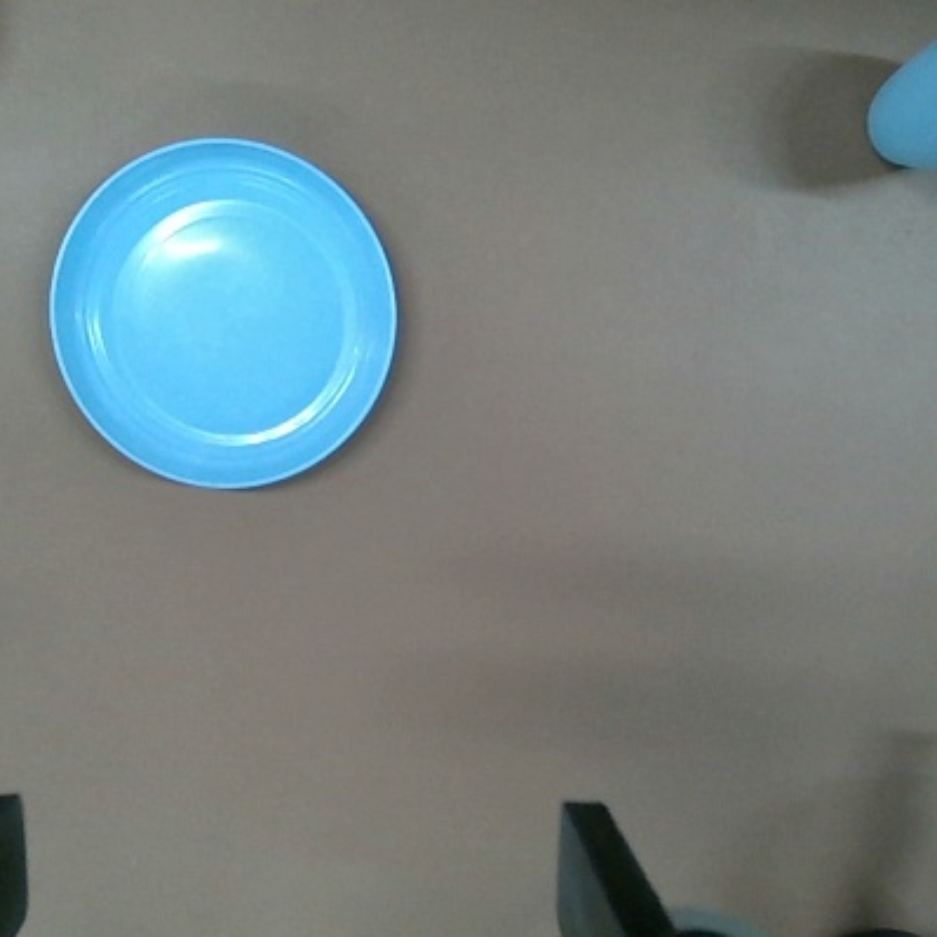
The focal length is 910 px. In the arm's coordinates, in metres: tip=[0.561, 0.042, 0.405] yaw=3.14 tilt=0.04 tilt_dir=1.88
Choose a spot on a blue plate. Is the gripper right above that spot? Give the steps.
Blue plate: pixel (221, 278)
Spot straight below the gripper: (328, 487)
Error right in the picture ≈ -0.060 m
Error up in the picture ≈ 0.127 m
Picture right, in the arm's axes = (cos(yaw), sin(yaw)) = (cos(3.14), sin(3.14)) = (-1.000, 0.002)
Picture up, in the arm's axes = (-sin(yaw), cos(yaw)) = (-0.002, -1.000)
Move = error right × picture right + error up × picture up = -0.060 × (-1.000, 0.002) + 0.127 × (-0.002, -1.000) = (0.060, -0.127) m
New position = tip + move = (0.561, 0.042) + (0.060, -0.127) = (0.621, -0.085) m
Distance to move = √(0.060² + (-0.127)²) = 0.140 m
Lined up (within 0.02 m)? 0.140 ≥ 0.02, so no
